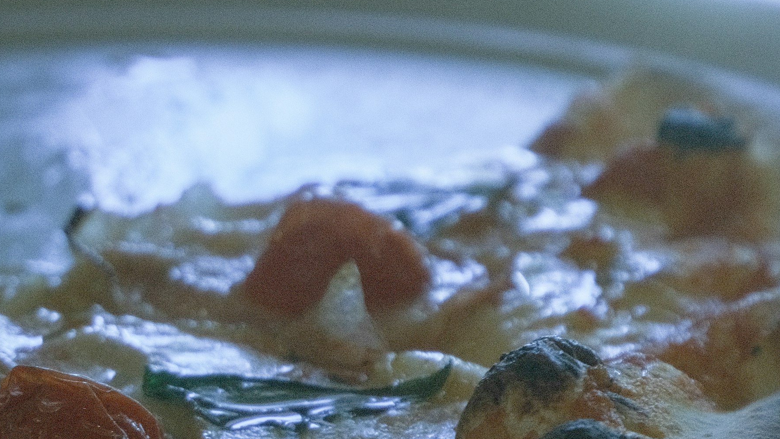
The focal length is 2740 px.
### How far is the green basil leaf at (283, 398) from where the picture was taken? (in millimetres) A rough figure will do. Number only.
361

